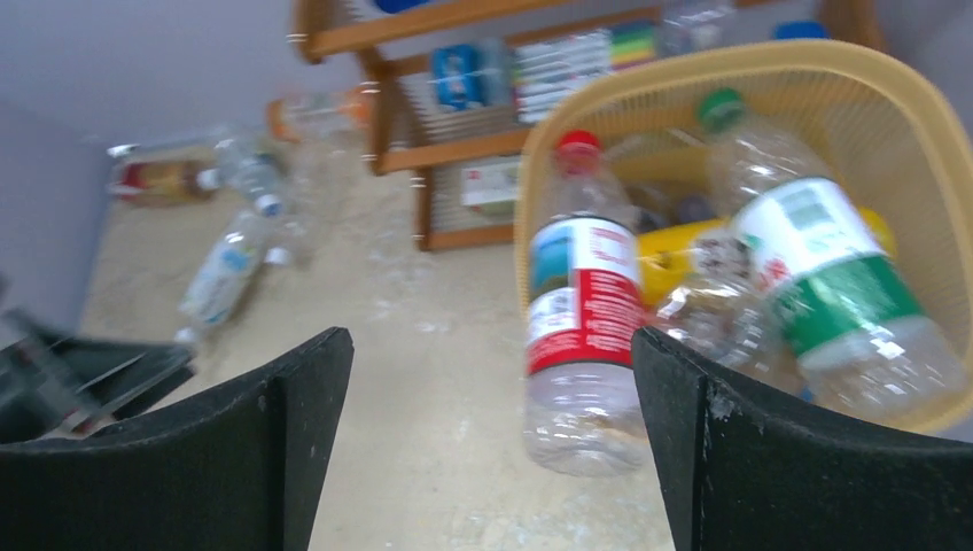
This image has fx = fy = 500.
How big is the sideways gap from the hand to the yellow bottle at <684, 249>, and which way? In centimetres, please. 13.2 to the right
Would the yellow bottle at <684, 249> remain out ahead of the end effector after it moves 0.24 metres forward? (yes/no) No
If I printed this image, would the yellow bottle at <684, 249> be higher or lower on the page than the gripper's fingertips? Higher
